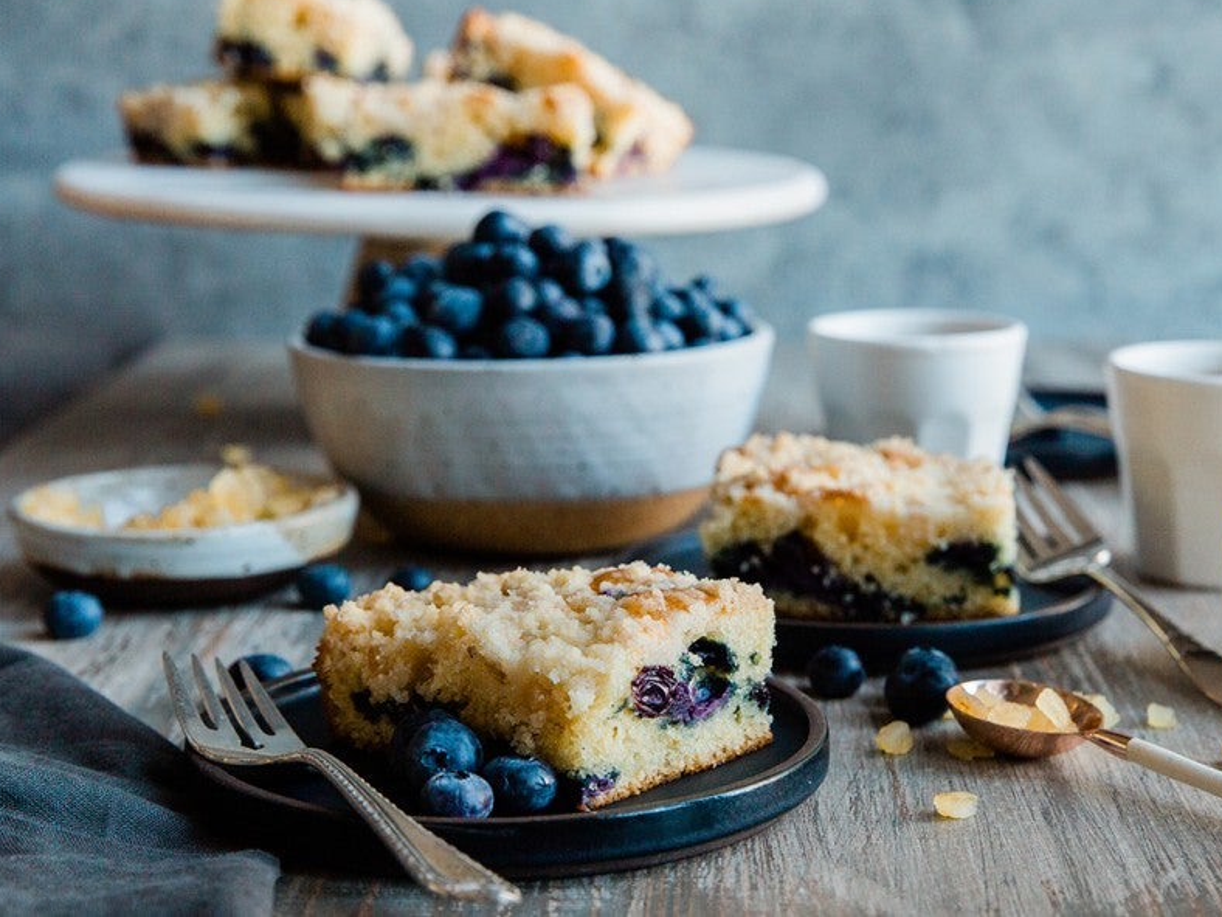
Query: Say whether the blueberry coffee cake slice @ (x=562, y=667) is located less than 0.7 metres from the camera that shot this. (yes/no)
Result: Yes
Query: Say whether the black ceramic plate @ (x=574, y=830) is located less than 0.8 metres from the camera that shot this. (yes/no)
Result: Yes
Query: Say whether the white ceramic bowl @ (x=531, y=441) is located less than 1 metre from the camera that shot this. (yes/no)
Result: Yes
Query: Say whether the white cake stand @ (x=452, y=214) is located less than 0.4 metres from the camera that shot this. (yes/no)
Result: No
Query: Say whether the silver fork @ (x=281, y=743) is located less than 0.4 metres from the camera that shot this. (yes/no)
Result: No
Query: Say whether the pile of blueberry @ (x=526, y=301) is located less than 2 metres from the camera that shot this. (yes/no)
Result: Yes
